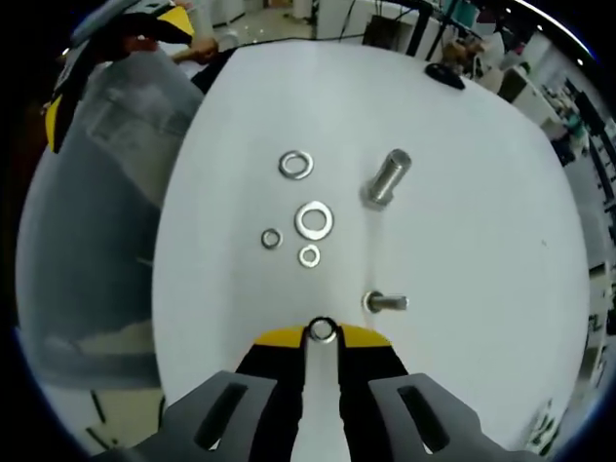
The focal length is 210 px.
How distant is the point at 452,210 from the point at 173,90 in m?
0.410

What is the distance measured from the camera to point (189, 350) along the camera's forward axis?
0.148 m

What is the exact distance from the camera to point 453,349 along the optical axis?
14.6 centimetres

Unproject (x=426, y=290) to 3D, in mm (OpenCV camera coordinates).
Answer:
(111, 56, 166)

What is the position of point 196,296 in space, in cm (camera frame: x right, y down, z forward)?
(-10.3, 6.0, 16.4)

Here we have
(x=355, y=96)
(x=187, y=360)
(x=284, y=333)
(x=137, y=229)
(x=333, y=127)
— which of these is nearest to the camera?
(x=284, y=333)

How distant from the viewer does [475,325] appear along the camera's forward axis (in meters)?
0.153

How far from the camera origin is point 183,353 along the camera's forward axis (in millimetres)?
146

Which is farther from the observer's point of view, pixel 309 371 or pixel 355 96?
pixel 355 96

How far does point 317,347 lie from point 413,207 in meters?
0.163

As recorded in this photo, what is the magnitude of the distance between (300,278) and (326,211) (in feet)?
0.212

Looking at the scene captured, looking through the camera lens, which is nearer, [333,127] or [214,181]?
[214,181]

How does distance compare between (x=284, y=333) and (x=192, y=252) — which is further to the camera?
(x=192, y=252)

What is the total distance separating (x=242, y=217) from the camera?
0.187 meters

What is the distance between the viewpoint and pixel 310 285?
0.554ft

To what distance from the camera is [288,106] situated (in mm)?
234

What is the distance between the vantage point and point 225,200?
19.2cm

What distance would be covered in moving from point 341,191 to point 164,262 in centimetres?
19.4

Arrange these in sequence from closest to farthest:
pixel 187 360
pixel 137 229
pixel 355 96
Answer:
1. pixel 187 360
2. pixel 137 229
3. pixel 355 96

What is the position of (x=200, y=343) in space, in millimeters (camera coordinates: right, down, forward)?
(-100, 102, 151)

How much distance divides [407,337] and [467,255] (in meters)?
0.112

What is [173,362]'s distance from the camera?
0.142 metres

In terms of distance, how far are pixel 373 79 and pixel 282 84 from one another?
151mm
